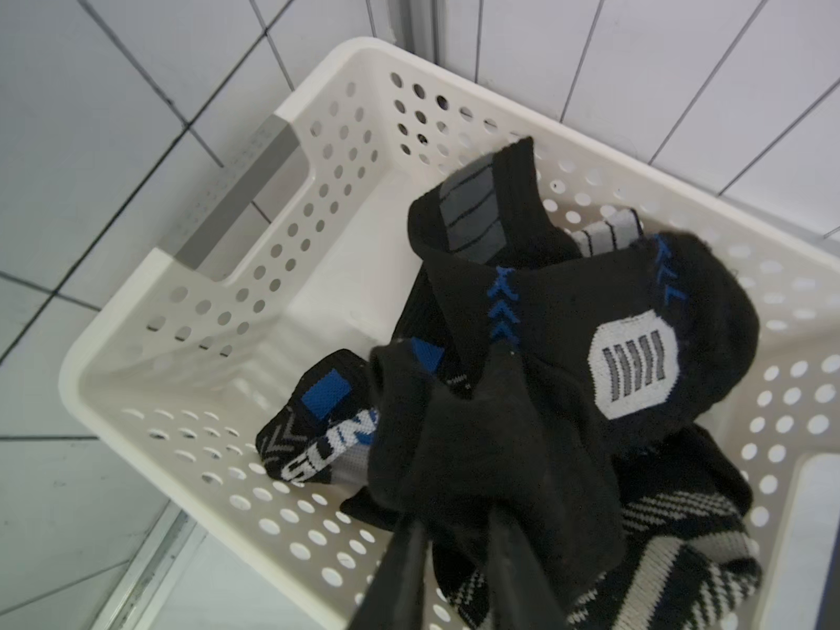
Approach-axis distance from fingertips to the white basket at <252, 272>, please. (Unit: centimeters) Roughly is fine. approximately 12 centimeters
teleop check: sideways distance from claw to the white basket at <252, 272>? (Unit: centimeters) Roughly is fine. 10 centimeters left
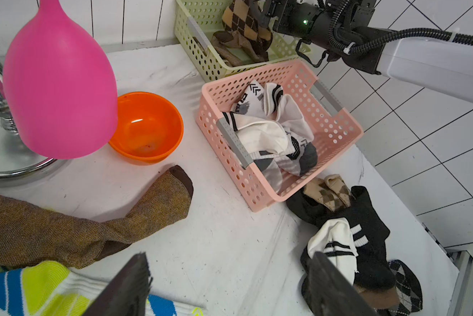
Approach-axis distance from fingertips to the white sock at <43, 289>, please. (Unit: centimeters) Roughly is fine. approximately 8 centimeters
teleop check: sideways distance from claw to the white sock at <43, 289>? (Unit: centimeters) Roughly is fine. 18 centimeters left
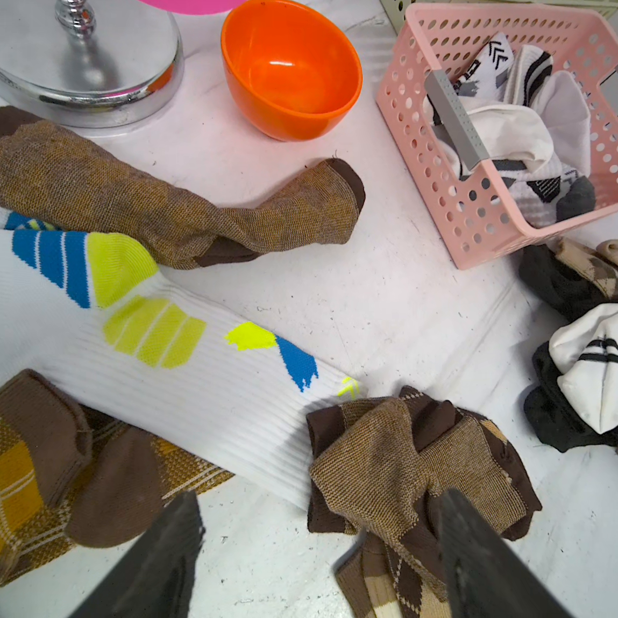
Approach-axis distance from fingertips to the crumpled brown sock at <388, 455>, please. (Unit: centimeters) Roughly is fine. approximately 9 centimeters
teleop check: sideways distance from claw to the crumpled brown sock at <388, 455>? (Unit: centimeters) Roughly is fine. 5 centimeters right
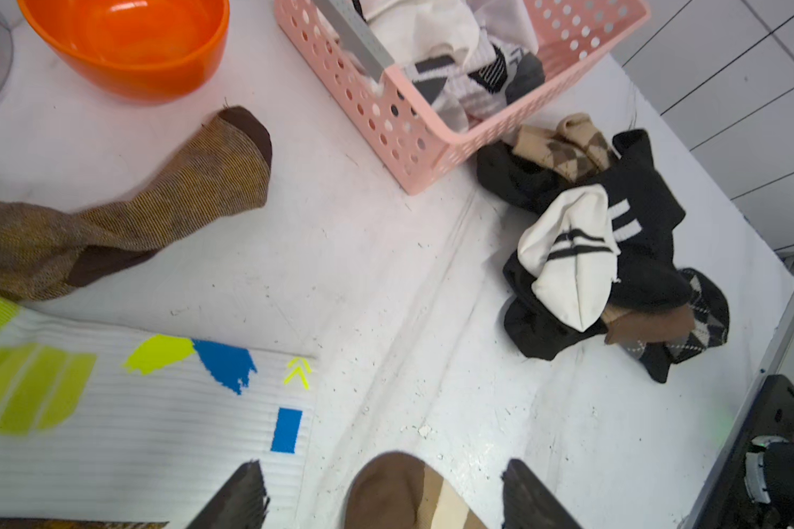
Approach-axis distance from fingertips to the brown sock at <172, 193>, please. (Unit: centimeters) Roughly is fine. approximately 15 centimeters
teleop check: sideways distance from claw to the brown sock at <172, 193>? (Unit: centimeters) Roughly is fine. 12 centimeters left
